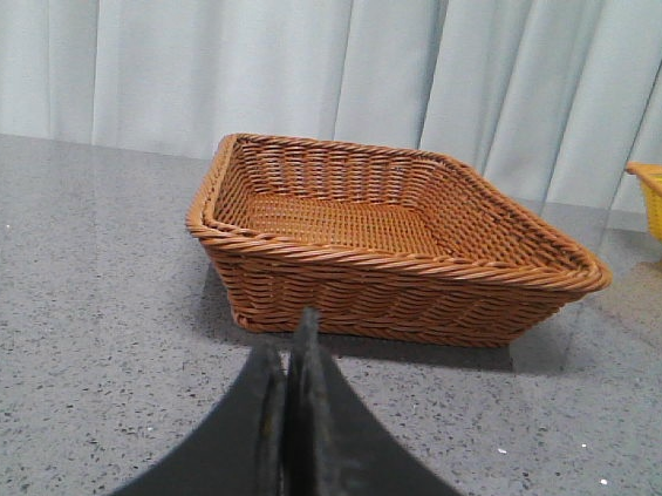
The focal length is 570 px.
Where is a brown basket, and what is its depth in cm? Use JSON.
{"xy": [388, 240], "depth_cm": 50.3}
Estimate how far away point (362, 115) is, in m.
0.757
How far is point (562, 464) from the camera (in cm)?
26.4
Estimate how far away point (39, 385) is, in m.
0.273
